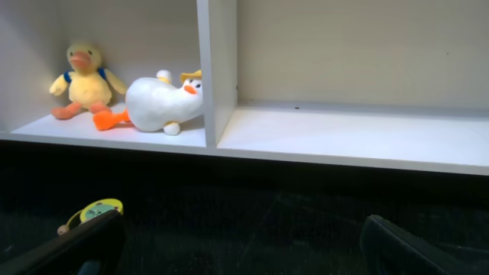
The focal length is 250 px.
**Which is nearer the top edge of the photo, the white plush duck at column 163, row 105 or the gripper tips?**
the white plush duck at column 163, row 105

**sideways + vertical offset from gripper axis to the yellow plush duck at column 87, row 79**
left 10.5 inches, down 1.4 inches

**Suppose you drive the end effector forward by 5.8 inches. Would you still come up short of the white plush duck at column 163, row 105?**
yes

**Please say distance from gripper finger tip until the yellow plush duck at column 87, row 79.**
17.0 inches

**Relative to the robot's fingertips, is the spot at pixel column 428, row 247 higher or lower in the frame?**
lower

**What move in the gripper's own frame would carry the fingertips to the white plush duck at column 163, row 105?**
left 4.4 inches, down 1.8 inches, forward 9.5 inches

